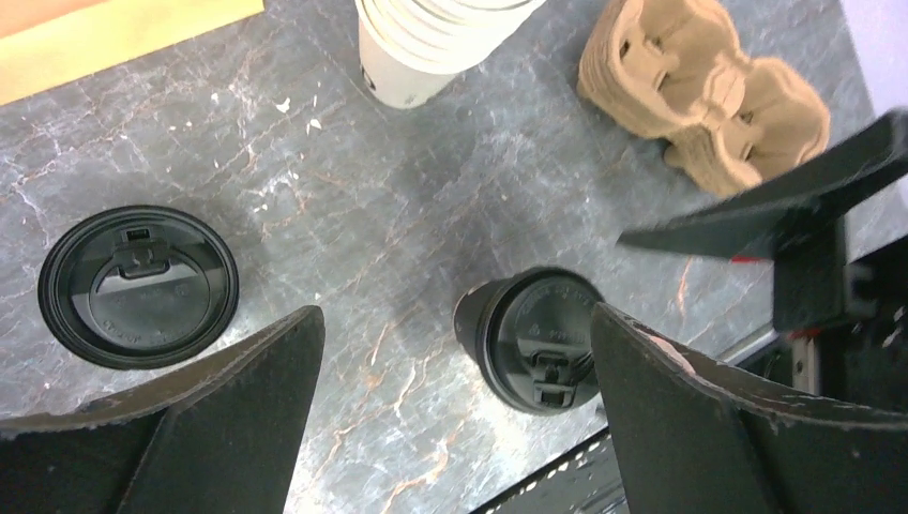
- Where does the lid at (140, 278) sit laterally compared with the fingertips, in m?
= 0.182 left
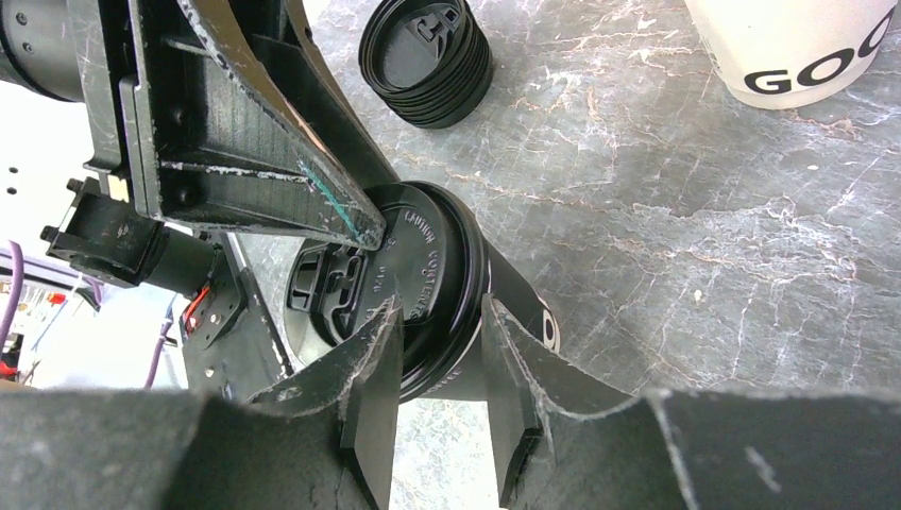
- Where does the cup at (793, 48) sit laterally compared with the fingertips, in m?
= 0.139 right
